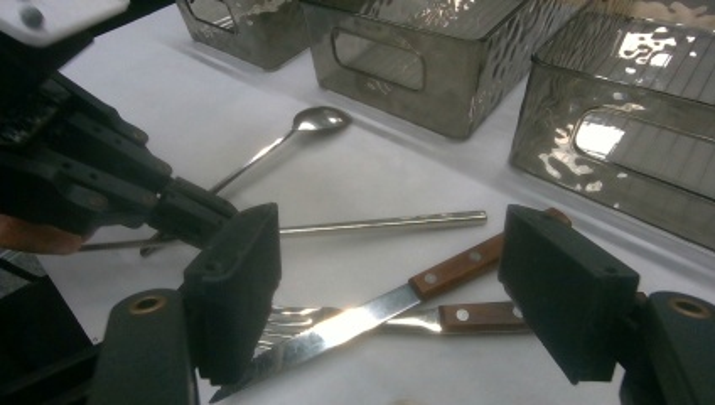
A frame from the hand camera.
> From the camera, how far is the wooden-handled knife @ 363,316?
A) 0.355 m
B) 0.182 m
B
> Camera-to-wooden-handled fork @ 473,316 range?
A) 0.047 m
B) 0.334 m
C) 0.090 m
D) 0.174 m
D
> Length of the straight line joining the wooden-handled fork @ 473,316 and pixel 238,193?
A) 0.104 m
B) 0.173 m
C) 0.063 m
B
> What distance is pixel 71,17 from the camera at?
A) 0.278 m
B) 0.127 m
B
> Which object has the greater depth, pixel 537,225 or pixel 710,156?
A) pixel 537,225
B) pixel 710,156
B
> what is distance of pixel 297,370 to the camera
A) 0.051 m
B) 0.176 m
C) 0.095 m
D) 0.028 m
B
